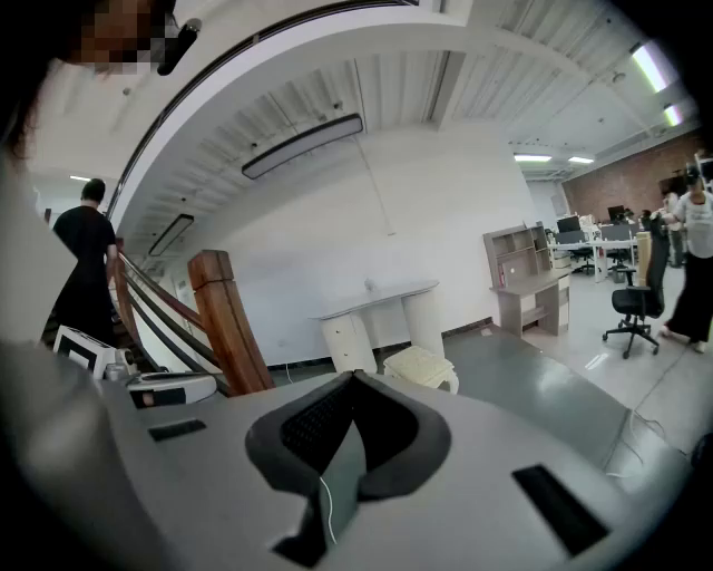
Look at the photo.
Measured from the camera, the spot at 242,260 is 76.8 inches away.
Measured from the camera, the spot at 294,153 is 47.9 inches away.
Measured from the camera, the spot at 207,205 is 68.8 inches away.
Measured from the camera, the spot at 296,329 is 77.3 inches away.
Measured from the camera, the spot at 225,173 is 54.1 inches away.
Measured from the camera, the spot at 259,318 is 79.9 inches away.
